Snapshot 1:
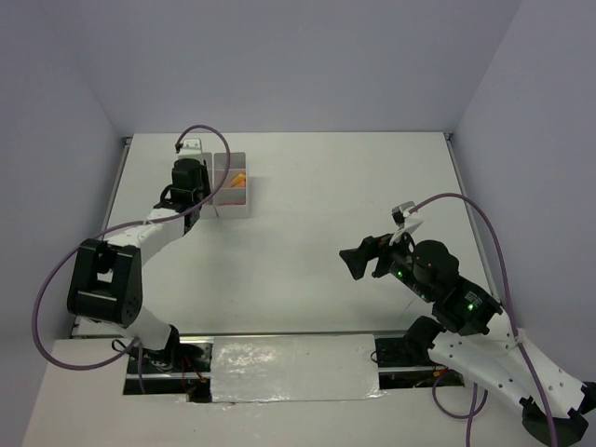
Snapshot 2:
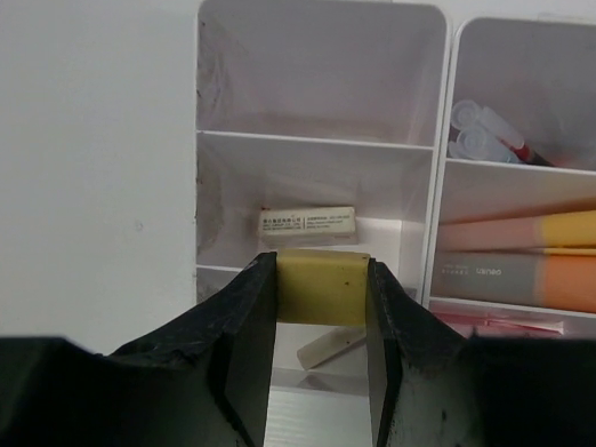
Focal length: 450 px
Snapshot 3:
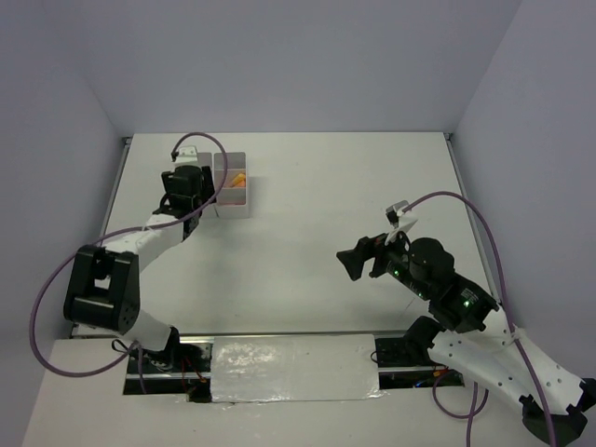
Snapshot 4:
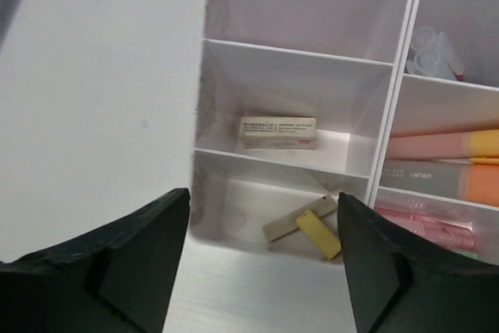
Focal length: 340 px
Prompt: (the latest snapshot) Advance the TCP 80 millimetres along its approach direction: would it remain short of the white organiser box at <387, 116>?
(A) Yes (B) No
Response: (B) No

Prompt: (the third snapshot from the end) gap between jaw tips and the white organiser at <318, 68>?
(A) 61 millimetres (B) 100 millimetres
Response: (B) 100 millimetres

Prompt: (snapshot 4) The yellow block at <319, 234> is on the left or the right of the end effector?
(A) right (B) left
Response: (A) right

